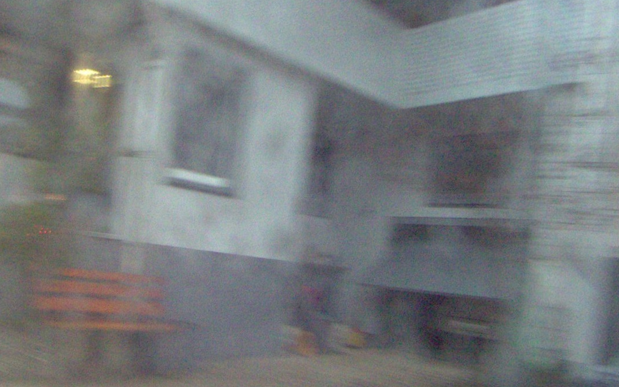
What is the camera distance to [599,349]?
836 centimetres

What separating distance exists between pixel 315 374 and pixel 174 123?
11.1ft

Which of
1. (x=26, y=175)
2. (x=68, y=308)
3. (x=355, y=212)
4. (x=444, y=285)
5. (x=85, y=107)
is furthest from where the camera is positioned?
(x=355, y=212)

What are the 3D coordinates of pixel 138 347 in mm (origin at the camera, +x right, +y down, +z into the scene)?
(-1858, 1616, 5941)

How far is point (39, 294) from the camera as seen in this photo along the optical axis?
5.16 m

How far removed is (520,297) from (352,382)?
2.24m

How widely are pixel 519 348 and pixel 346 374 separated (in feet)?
7.72

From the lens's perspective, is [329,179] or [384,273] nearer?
[384,273]

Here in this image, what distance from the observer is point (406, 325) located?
448 inches

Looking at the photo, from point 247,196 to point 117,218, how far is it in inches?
73.7

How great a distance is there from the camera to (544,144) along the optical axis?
18.5ft

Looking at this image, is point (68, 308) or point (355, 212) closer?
point (68, 308)

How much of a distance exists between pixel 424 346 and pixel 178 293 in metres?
6.10

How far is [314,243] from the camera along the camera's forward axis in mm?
10437

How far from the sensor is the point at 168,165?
650 centimetres

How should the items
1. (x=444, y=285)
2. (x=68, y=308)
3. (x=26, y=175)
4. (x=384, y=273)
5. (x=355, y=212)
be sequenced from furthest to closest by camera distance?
(x=355, y=212)
(x=384, y=273)
(x=444, y=285)
(x=26, y=175)
(x=68, y=308)

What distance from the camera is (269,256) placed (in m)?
7.62

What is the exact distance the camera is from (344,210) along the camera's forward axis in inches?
432

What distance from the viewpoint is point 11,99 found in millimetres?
6785

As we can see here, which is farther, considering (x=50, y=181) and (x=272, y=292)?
(x=272, y=292)

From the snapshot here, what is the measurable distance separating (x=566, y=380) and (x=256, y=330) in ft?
11.7

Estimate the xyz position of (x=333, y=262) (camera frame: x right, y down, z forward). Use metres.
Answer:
(0.44, 1.24, 10.71)

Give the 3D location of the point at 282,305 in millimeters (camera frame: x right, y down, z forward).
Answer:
(-374, 1462, 7752)
